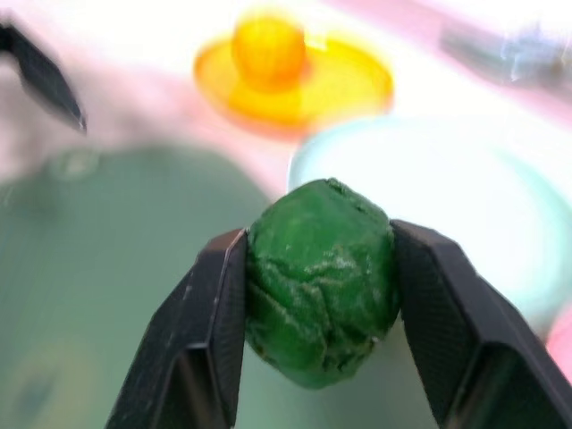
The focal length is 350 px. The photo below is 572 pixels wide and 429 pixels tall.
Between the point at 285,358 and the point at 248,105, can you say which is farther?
the point at 248,105

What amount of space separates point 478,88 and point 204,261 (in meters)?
0.430

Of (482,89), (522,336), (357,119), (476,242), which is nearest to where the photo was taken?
(522,336)

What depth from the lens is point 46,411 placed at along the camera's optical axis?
14.9 cm

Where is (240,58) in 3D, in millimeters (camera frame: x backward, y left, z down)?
(-329, 38, -146)

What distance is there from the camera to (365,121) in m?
0.299

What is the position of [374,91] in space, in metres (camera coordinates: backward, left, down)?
(-0.354, -0.093, -0.124)

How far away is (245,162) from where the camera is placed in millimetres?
270

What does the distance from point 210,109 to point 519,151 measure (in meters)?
0.280

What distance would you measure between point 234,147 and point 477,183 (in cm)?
19.1

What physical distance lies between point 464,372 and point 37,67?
0.265 metres

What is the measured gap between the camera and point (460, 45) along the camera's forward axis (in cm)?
45.4

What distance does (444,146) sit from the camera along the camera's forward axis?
0.299 meters

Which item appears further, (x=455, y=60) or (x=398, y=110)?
(x=455, y=60)

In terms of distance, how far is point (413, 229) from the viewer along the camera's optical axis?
84mm

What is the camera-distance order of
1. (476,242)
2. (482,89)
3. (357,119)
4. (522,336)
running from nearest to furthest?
(522,336), (476,242), (357,119), (482,89)

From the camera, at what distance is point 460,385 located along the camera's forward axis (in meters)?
0.063

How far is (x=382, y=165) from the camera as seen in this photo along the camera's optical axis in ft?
0.909

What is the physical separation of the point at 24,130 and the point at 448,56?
47.8 cm

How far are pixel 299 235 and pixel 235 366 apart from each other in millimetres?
31

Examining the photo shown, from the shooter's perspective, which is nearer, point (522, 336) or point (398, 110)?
point (522, 336)

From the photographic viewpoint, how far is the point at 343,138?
289 mm

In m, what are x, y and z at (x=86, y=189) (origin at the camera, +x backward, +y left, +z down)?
(-0.238, 0.132, -0.017)
